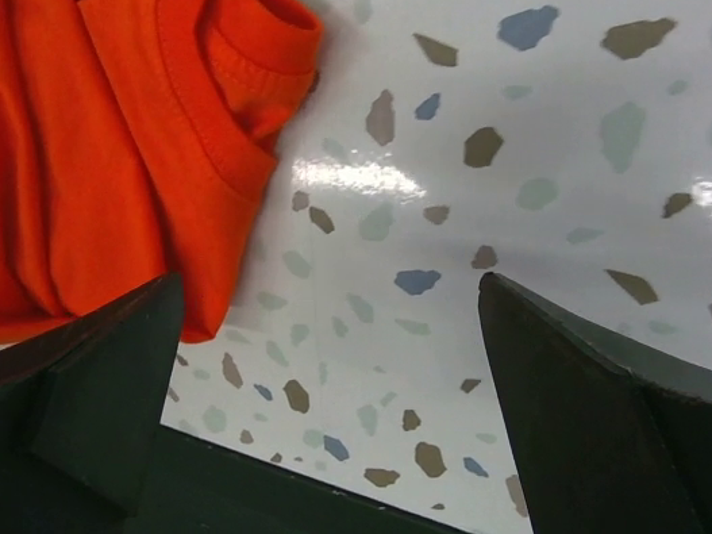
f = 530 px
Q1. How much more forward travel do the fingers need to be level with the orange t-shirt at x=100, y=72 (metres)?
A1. 0.111 meters.

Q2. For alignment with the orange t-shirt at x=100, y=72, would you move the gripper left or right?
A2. Left.

